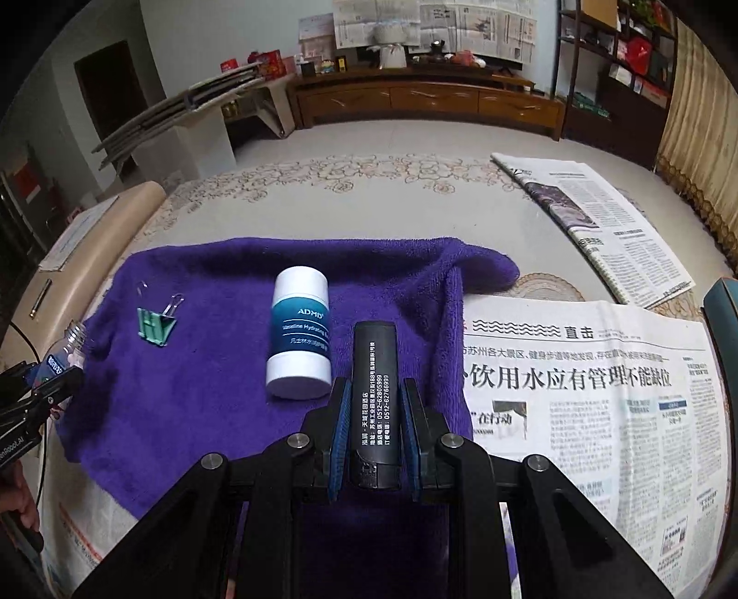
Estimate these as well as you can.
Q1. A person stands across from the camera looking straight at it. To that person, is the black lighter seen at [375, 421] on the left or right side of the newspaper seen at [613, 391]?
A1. right

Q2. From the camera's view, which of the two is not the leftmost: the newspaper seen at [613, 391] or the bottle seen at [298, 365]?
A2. the newspaper

